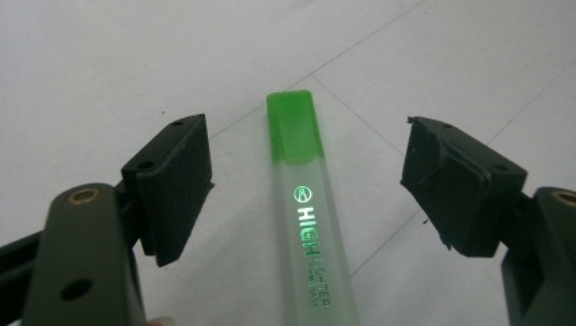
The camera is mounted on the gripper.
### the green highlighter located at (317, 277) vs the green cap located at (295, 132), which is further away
the green cap

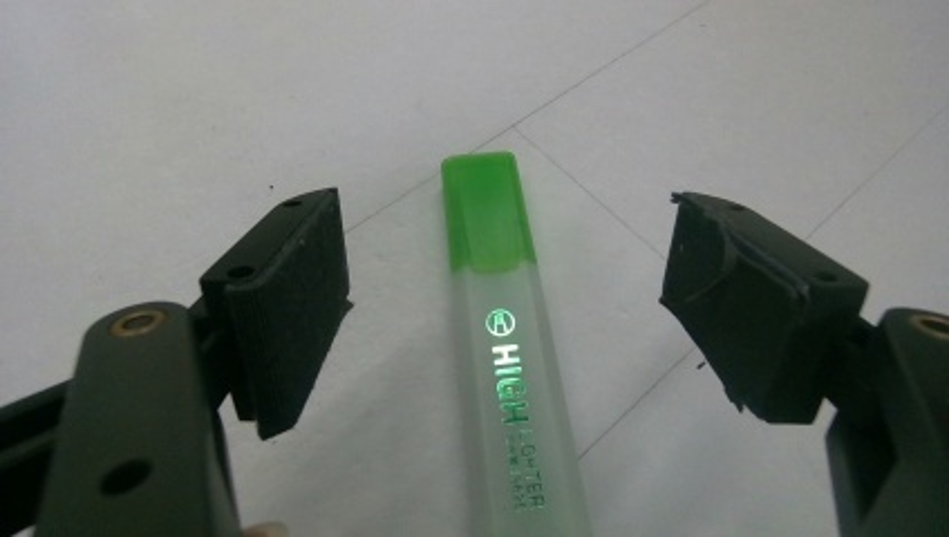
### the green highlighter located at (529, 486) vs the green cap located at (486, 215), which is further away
the green cap

